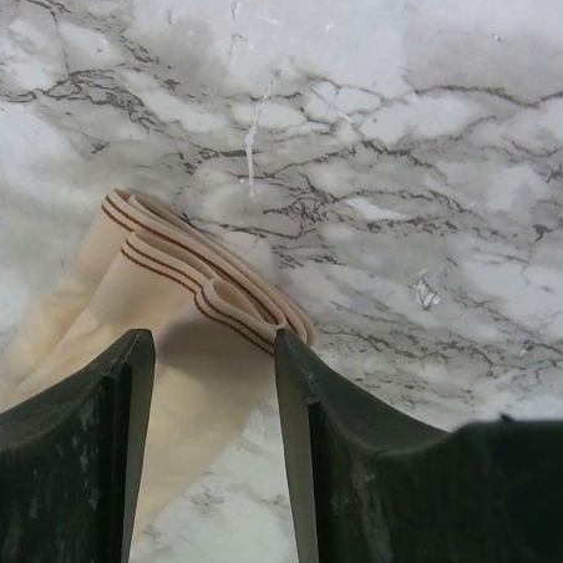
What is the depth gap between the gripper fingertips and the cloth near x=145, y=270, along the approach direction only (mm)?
Projected onto the approach axis, the distance from the fingertips to the cloth near x=145, y=270 comes to 33 mm.
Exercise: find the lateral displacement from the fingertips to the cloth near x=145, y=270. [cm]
The lateral offset of the cloth near x=145, y=270 from the gripper fingertips is 2.5 cm to the left.
